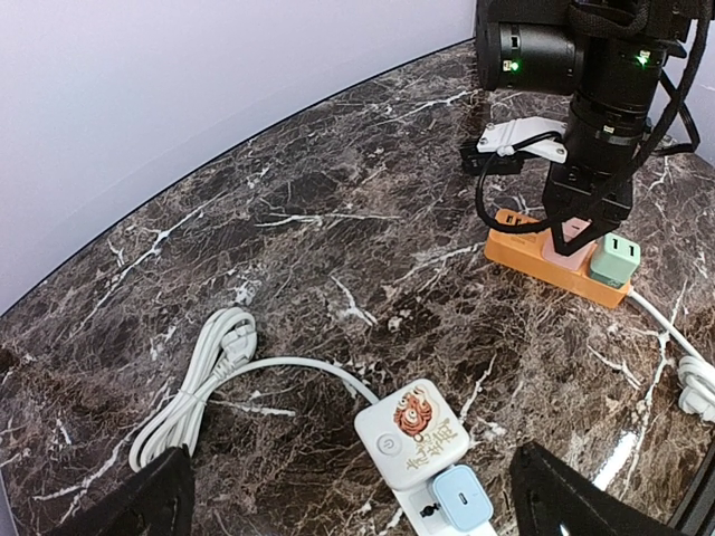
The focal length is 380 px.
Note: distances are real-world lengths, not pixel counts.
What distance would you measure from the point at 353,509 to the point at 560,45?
1.152ft

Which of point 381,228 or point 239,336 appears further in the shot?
point 381,228

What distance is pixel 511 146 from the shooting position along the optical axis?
25.9 centimetres

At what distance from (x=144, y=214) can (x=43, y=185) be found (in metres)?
0.16

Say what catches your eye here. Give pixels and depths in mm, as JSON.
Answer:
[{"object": "pink plug", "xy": [572, 232], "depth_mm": 301}, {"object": "blue plug", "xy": [461, 497], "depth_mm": 199}, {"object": "orange power strip", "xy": [531, 249], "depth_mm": 347}, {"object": "white power strip", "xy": [419, 431], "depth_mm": 211}]

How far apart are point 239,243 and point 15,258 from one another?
14.59 inches

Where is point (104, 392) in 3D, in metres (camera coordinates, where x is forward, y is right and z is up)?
(0.340, -0.262, -0.132)

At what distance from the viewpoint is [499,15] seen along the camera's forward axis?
0.17m

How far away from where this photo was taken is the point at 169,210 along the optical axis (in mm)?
486

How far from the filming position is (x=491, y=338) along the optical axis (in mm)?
334

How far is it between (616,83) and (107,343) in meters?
0.52

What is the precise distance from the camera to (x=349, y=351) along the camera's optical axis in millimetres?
345

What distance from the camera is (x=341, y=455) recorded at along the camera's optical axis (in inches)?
11.44

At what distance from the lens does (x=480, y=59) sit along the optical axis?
0.20 metres

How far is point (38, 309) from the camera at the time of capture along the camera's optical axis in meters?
0.41

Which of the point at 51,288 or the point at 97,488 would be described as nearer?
the point at 97,488

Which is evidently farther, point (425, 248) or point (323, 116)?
point (323, 116)

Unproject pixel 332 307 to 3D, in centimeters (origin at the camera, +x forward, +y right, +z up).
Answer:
(37.2, -1.6, -3.7)
